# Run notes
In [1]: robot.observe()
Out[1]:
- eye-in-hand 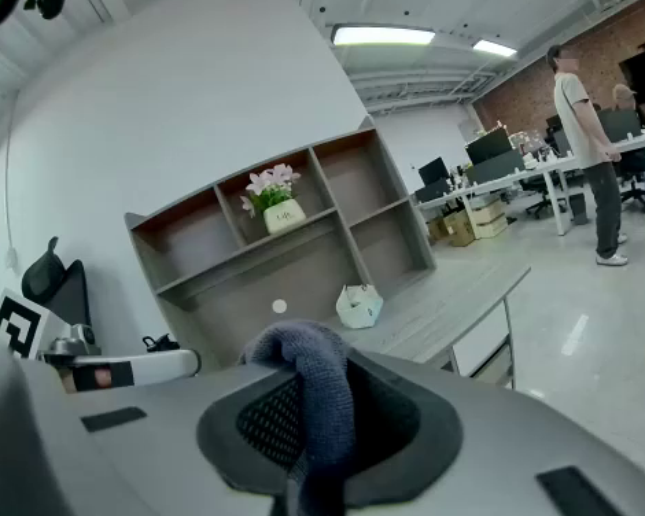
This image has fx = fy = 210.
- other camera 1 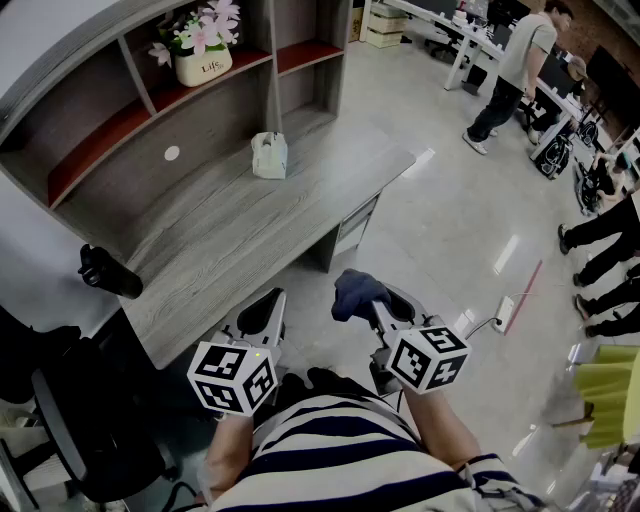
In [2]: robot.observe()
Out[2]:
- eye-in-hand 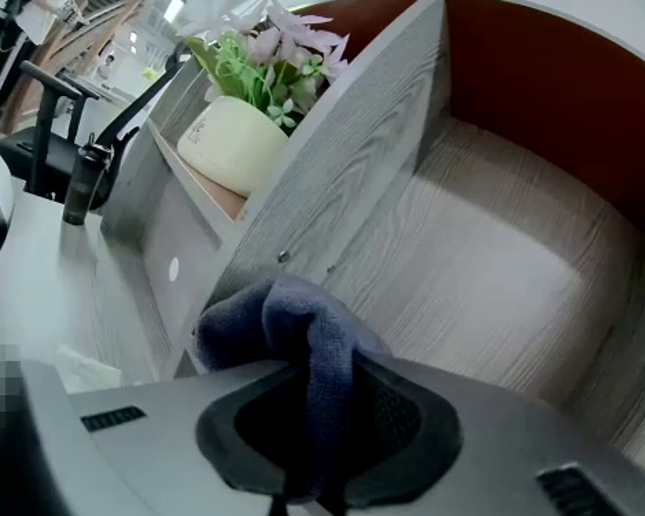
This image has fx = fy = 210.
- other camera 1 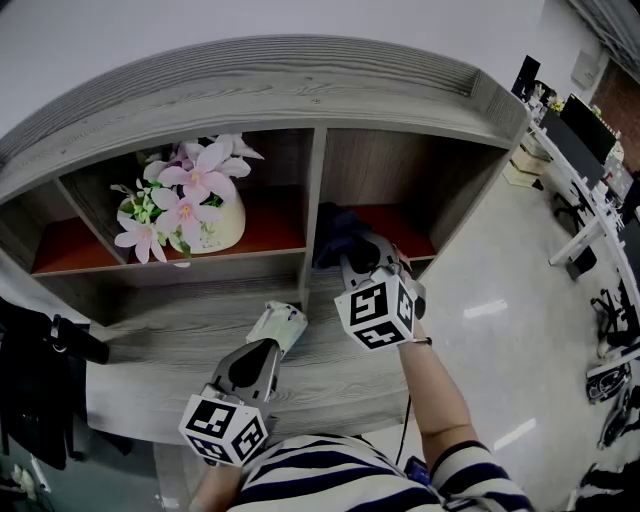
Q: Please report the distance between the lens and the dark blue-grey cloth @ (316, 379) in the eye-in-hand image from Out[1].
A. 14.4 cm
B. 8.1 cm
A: B. 8.1 cm
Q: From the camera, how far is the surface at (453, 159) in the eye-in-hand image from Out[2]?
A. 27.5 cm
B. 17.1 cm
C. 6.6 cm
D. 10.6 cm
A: B. 17.1 cm
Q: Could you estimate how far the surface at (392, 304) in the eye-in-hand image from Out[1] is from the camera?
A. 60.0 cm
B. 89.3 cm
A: A. 60.0 cm
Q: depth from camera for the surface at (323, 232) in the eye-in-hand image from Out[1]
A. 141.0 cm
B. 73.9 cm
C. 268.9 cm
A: B. 73.9 cm
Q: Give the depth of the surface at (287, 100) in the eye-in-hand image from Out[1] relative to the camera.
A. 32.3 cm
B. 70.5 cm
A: B. 70.5 cm
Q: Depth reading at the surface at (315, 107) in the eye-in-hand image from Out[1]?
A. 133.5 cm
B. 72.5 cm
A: B. 72.5 cm
